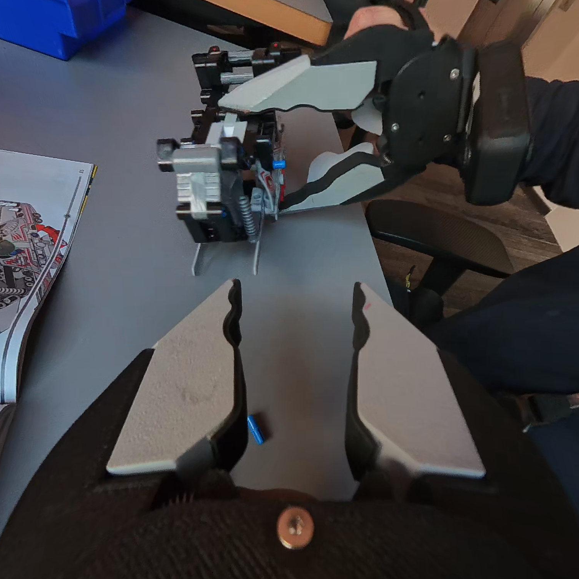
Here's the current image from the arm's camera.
the depth at point (x=58, y=138)? approximately 266 mm
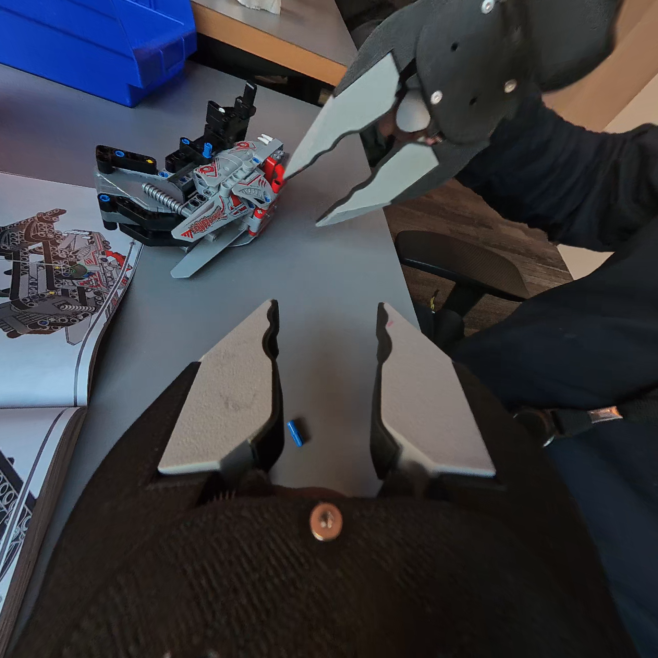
the depth at point (x=417, y=219)? approximately 1896 mm
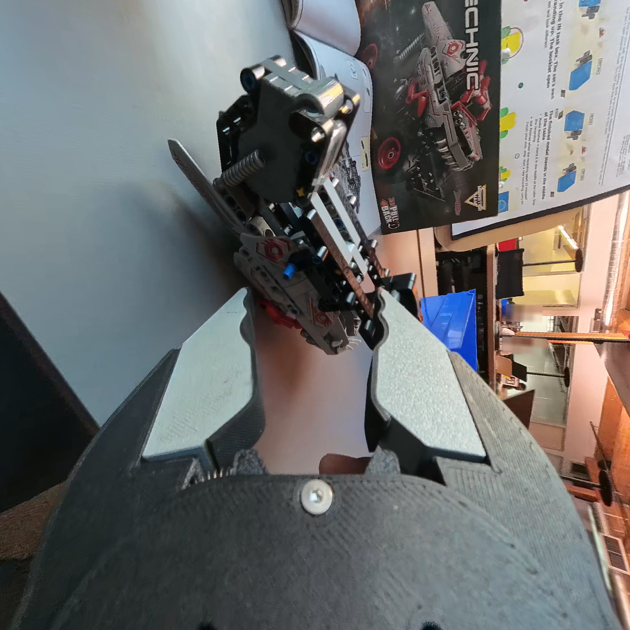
the depth at point (x=537, y=5)? approximately 328 mm
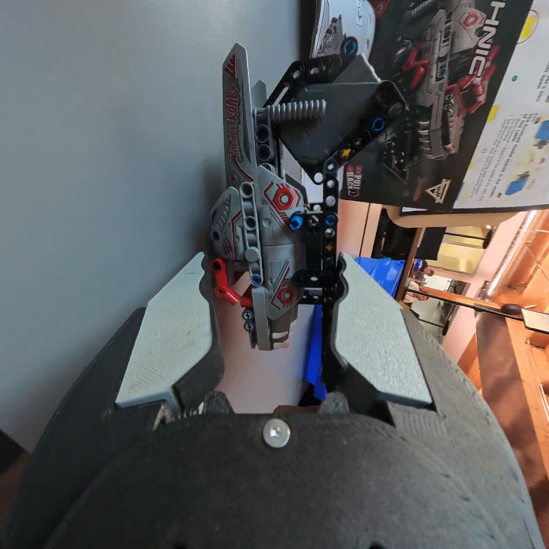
the depth at point (x=408, y=157)? approximately 279 mm
